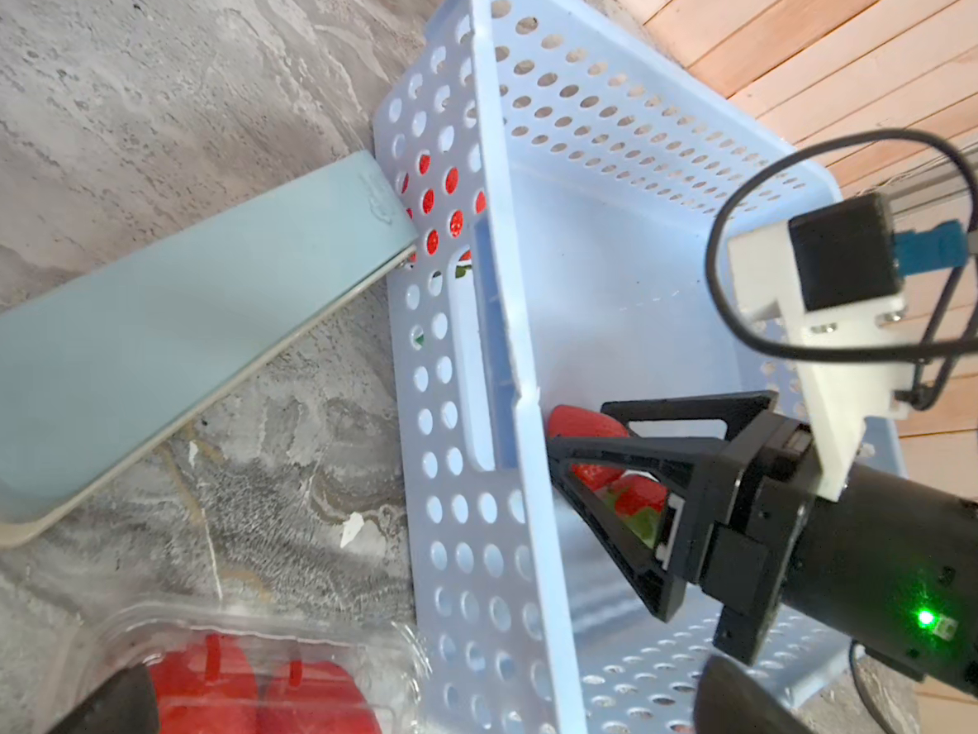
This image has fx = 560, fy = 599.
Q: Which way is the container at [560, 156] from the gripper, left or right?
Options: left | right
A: right
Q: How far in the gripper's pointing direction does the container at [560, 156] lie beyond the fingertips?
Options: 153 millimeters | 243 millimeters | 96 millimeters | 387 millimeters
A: 243 millimeters
